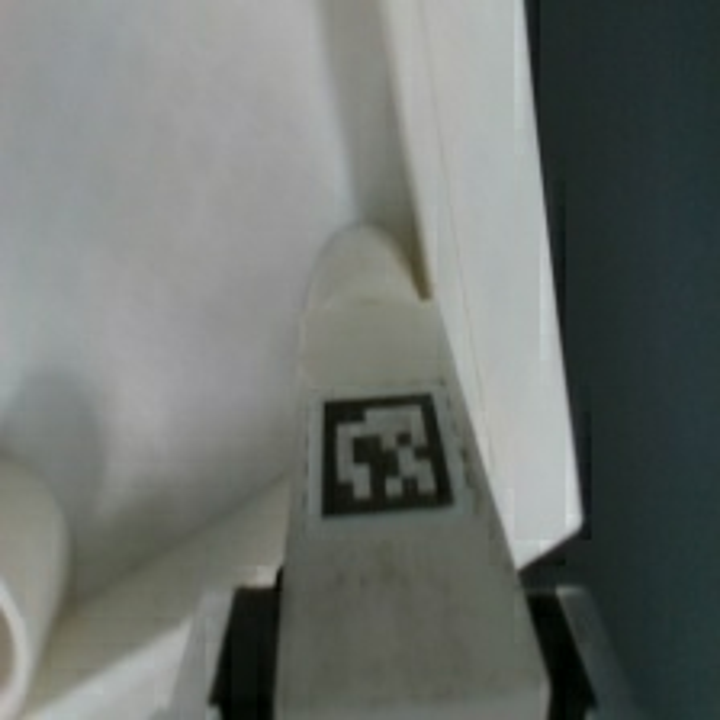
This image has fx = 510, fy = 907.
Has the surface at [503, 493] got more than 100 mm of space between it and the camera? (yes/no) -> yes
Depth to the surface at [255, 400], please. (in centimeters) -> 15.3 cm
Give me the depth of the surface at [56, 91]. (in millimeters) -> 131 mm
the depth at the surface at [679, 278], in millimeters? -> 156 mm
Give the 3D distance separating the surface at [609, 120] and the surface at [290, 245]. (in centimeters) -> 9.2 cm
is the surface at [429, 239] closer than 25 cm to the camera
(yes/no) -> yes
